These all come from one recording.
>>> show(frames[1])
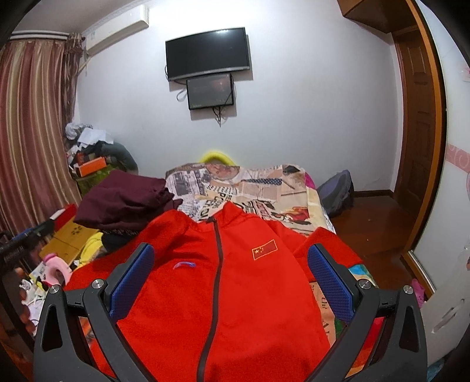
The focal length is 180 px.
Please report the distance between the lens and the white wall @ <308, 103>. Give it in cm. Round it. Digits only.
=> 134
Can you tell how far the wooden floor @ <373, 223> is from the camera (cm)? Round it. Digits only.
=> 123
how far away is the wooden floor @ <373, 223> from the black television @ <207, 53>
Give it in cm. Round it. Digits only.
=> 209
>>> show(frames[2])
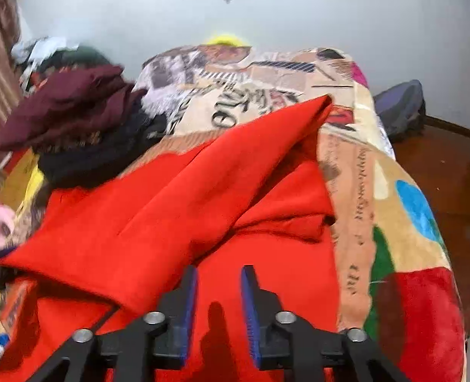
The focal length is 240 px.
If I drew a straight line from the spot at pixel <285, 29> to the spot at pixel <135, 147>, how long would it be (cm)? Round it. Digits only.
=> 128
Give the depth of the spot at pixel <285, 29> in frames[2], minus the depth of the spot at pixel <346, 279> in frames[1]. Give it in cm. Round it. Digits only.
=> 110
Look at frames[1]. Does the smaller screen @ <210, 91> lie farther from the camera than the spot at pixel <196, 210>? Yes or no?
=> Yes
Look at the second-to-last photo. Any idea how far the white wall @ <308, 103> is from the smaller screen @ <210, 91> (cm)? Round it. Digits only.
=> 87
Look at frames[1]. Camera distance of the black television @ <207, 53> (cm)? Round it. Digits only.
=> 116
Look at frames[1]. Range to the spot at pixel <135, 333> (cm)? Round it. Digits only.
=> 22
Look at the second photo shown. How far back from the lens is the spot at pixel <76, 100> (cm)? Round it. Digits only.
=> 31
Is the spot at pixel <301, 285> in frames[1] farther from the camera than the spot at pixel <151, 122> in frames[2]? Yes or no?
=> No
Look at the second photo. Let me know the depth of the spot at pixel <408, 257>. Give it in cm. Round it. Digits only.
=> 20
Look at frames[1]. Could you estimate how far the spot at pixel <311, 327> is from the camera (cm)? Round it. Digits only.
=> 19
